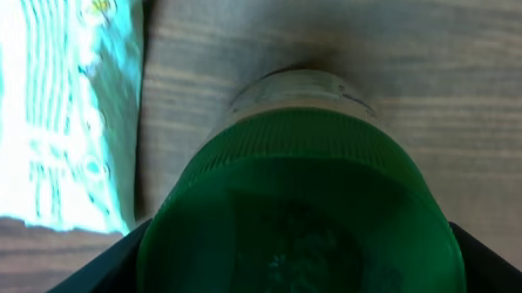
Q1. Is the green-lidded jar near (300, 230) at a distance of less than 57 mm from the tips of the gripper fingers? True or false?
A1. True.

